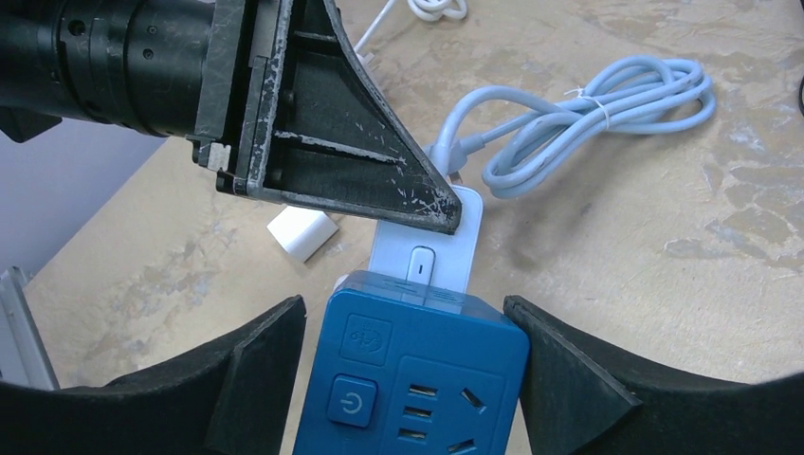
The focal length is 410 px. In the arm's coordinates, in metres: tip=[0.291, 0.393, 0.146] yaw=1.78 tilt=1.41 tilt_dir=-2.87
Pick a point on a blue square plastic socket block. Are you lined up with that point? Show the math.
Blue square plastic socket block: at (414, 386)
Spot straight below the gripper: (404, 306)
Gap right in the image ≈ 0.012 m
Gap up in the image ≈ -0.034 m
Image right, in the arm's axes = (cos(yaw), sin(yaw)) = (cos(1.78), sin(1.78)) = (-0.208, 0.978)
Image up, in the arm's axes = (-sin(yaw), cos(yaw)) = (-0.978, -0.208)
Move = gap right · image right + gap up · image up = 0.012 · (-0.208, 0.978) + (-0.034) · (-0.978, -0.208) = (0.031, 0.019) m
Target = tip + move = (0.291, 0.393) + (0.031, 0.019) = (0.322, 0.412) m
Length of the move = √(0.031² + 0.019²) = 0.036 m
Lined up (within 0.02 m)? 0.036 ≥ 0.02, so no
